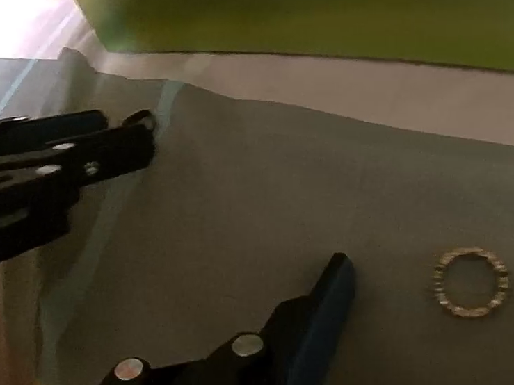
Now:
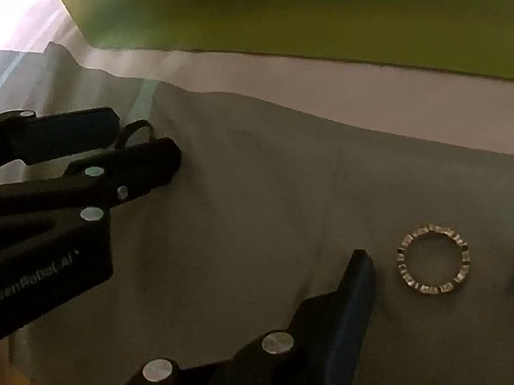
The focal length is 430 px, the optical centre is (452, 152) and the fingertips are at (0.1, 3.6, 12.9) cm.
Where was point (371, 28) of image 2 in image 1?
[399, 26]
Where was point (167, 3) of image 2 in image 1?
[187, 5]
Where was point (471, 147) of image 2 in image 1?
[508, 144]
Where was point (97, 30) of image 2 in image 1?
[113, 34]
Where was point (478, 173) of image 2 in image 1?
out of view
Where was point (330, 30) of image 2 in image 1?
[356, 29]
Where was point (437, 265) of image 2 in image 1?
[467, 265]
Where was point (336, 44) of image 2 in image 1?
[363, 43]
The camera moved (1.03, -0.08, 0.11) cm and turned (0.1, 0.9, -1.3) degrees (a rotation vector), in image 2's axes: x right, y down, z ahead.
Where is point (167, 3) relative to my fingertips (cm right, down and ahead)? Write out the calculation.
Match in image 1: (187, 5)
Lens distortion: too large to triangulate
Depth: about 15.1 cm
Right of the camera: about -12.6 cm
Down from the camera: about -6.6 cm
Offset = (right, down, depth) - fingertips = (-12.6, -6.6, 15.1) - (0.1, 3.6, 12.9) = (-12.7, -10.2, 2.2) cm
Between the fingers? no
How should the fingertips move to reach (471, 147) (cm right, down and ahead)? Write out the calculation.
Match in image 1: (508, 144)
Lens distortion: small
Without the rotation = (508, 144) rotated by (-0.1, -0.9, 1.3) degrees = (501, 146)
Shift in x = 501 - 471 = 30 px
Pixels from centre = 501 - 452 = 49 px
Depth = (focal length * move right - pixels from centre * move ahead) / shift = (430 * 1.03 - 49 * 0.11) / 30 = (442.9 - 5.39) / 30 = 437.51 / 30 = 14.6 cm
Right of the camera = (x - centre x) * depth / focal length = (471 - 452) * 14.6 / 430 = 0.6 cm
Down from the camera = (y - centre y) * depth / focal length = (147 - 152) * 14.6 / 430 = -0.2 cm
Offset = (right, down, depth) - fingertips = (0.6, -0.2, 14.6) - (0.1, 3.6, 12.9) = (0.5, -3.8, 1.7) cm
Between the fingers? no
